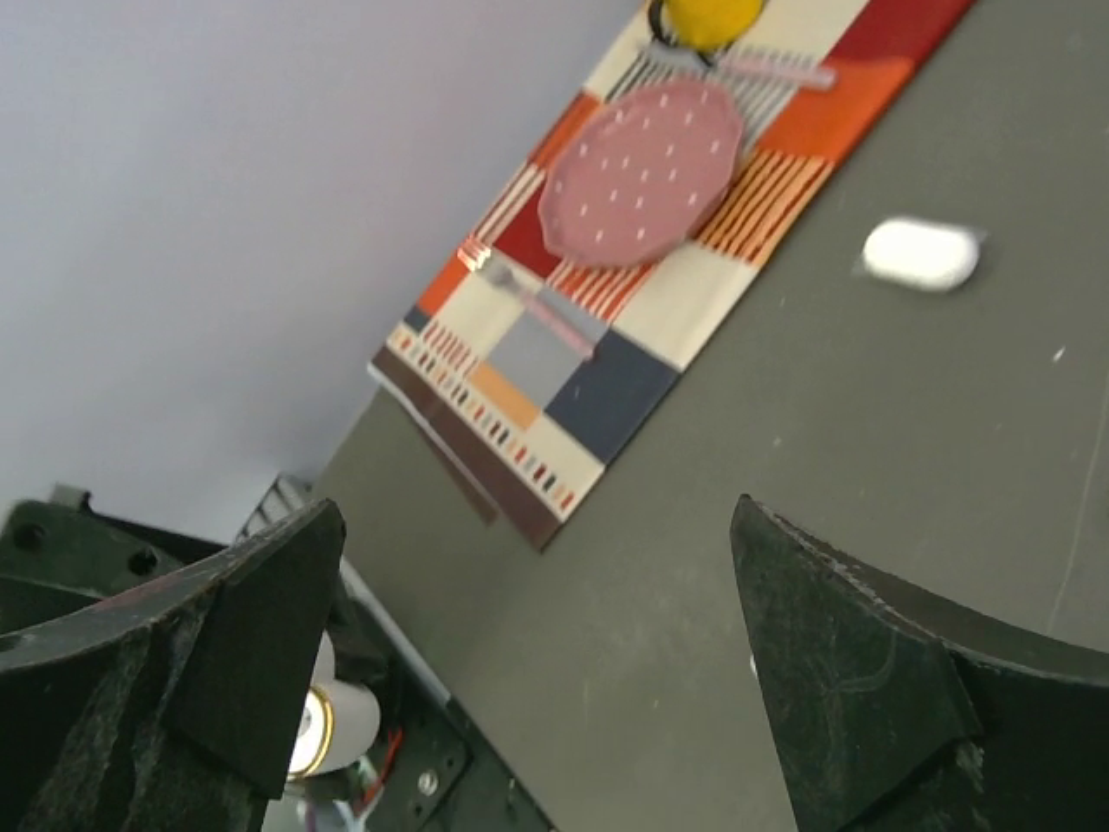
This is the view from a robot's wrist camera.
1. what length is the white case
67 millimeters
2. From this photo, how wide is the white case?
45 millimeters
